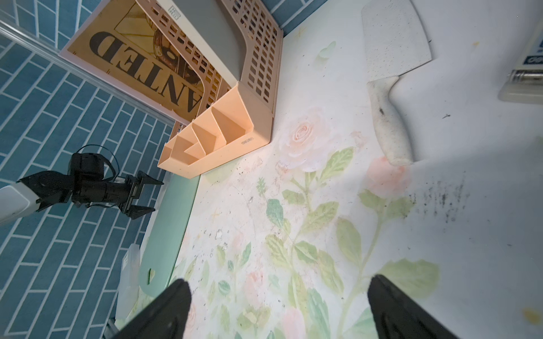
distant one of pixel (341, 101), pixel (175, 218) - pixel (175, 218)
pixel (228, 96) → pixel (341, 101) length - 0.201 meters
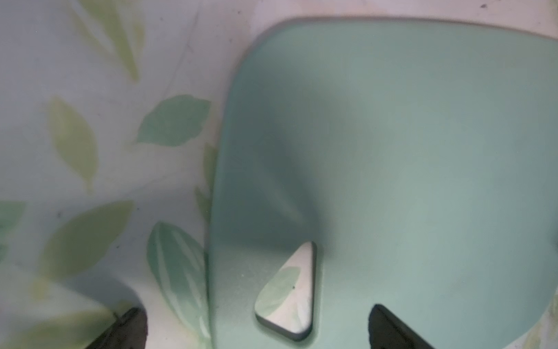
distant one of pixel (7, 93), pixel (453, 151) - pixel (453, 151)
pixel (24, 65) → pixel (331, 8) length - 0.105 meters
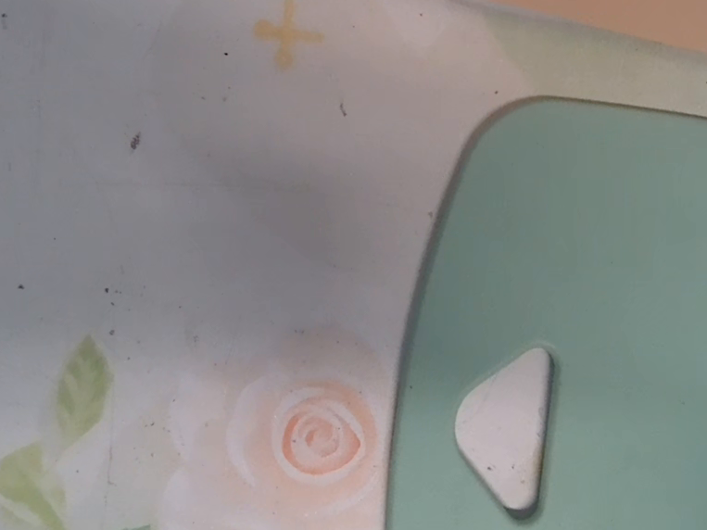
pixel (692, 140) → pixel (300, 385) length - 0.173 meters
